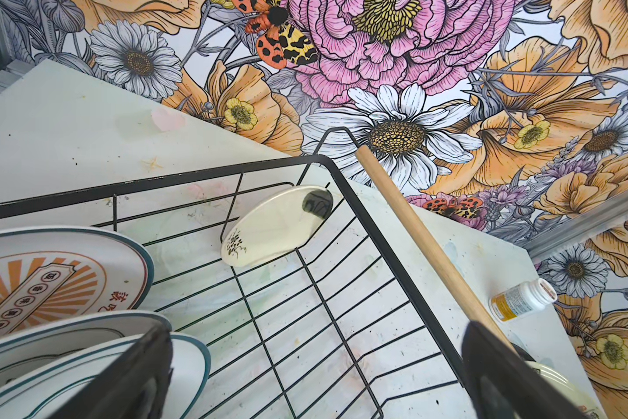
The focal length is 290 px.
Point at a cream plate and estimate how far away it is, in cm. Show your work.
Location: (281, 223)
Opposite edges: (220, 254), (332, 198)
Span in the image = √((332 - 220)² + (254 - 198)²) = 125 px
Actual span ≈ 14.8 cm
Depth = focal length · actual span / span in the image = 290 · 14.8 / 125 = 34.3 cm
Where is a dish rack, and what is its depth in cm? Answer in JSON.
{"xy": [336, 359], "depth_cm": 38.8}
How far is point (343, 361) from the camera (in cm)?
39.0
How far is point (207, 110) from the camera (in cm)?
52.0
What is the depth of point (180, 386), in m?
0.246
